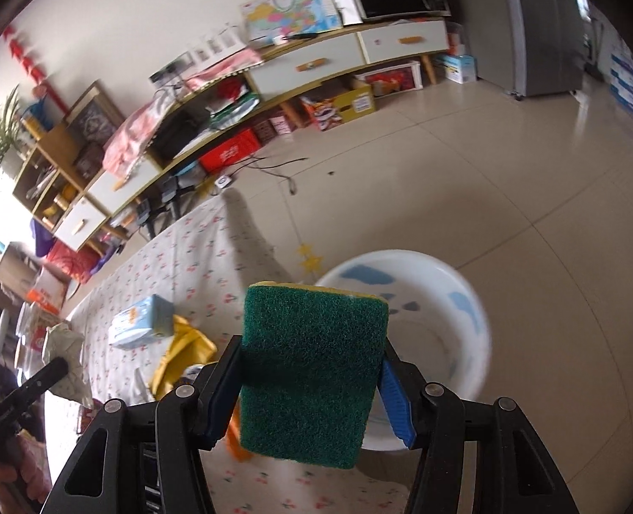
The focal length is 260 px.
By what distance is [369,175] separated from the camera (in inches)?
30.93

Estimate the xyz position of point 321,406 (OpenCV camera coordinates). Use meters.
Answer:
(0.002, 0.062, 0.095)

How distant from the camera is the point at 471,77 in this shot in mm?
969

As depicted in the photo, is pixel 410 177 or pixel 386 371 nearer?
pixel 386 371

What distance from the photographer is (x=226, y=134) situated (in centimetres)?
104.9

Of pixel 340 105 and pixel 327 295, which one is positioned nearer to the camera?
pixel 327 295

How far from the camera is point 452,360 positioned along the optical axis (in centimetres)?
29.7

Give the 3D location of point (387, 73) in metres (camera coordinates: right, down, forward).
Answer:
(0.335, -0.867, 0.972)

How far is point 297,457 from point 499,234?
0.66m

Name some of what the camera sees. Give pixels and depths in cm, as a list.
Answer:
- white plastic bin [448,313]: 26.0 cm
- yellow wrapper [181,352]: 23.4 cm

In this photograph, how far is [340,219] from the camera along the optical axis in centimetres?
72.2

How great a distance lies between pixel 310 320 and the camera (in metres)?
0.10

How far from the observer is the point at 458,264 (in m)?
0.53

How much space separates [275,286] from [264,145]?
46.59 inches

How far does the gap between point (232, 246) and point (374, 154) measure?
67.9 cm

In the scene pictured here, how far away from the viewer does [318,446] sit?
9.5 centimetres

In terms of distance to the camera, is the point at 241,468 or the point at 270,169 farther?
the point at 270,169

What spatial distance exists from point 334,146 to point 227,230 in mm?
720
